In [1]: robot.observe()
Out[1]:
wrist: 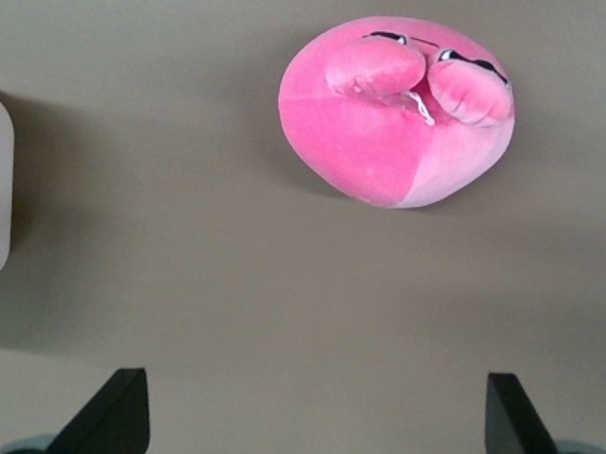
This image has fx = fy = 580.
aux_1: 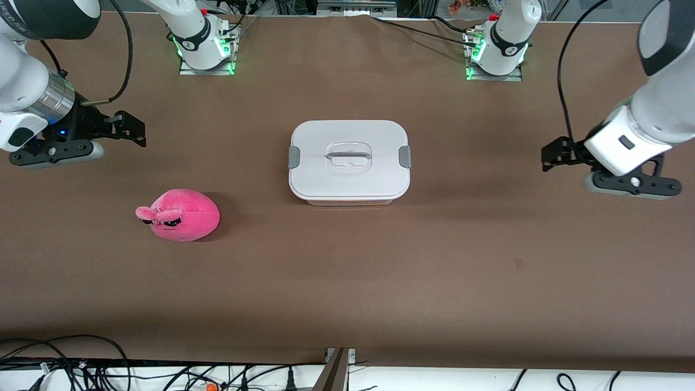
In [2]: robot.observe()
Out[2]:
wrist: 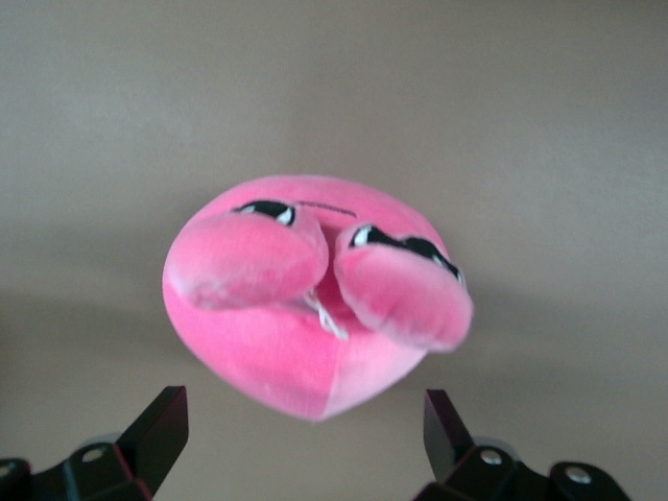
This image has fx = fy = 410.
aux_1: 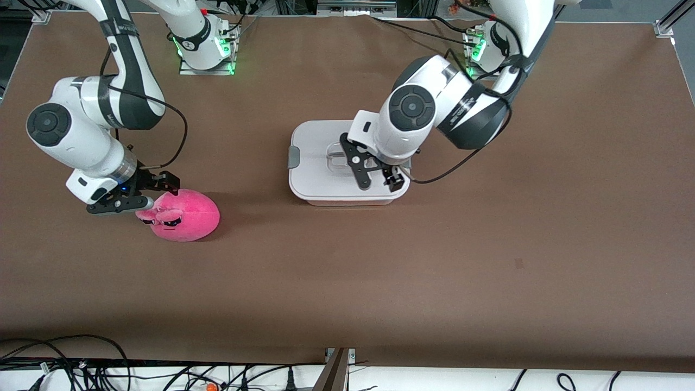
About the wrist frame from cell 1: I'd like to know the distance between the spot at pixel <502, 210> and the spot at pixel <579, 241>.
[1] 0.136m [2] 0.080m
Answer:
[2]
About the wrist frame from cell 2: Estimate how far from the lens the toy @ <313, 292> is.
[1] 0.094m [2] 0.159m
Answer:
[2]
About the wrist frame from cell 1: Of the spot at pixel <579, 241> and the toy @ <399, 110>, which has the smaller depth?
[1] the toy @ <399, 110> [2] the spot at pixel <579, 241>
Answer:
[1]
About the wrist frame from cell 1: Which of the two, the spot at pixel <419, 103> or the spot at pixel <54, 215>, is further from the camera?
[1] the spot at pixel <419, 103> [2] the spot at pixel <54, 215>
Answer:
[2]
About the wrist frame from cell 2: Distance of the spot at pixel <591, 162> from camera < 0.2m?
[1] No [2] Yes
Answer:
[1]
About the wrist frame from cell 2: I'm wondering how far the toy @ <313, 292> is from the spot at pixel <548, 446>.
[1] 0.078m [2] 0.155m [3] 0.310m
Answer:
[3]
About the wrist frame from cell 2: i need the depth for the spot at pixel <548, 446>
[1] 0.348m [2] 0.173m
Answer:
[1]
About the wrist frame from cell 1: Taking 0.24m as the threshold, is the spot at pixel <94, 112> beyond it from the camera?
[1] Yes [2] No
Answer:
[1]
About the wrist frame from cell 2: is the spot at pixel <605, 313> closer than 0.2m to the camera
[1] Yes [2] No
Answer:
[2]
